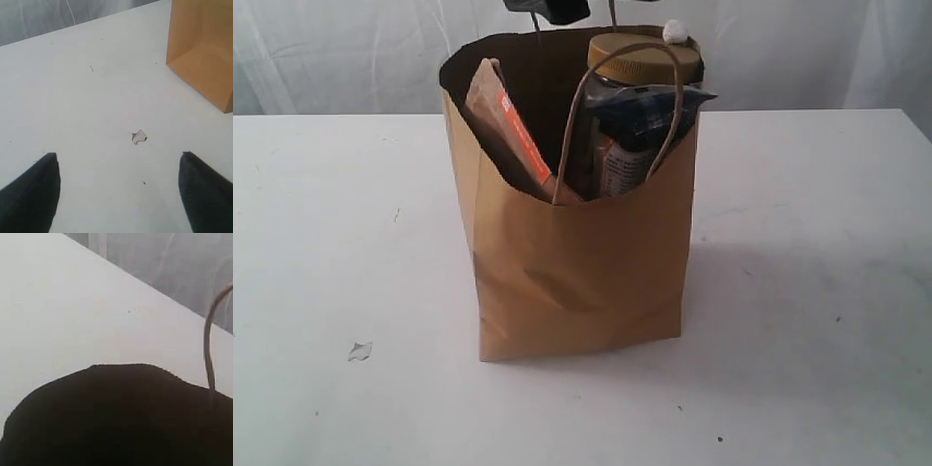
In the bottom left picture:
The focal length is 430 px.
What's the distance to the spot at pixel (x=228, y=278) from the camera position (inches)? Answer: ~29.9 in
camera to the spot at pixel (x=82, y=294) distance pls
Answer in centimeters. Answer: ~73.2 cm
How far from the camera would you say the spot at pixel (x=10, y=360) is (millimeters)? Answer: ~618 mm
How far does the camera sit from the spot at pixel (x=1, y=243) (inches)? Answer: ~32.8 in
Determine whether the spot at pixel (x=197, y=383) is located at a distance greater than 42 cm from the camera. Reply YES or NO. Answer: YES
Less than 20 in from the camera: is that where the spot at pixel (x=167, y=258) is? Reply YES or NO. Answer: NO
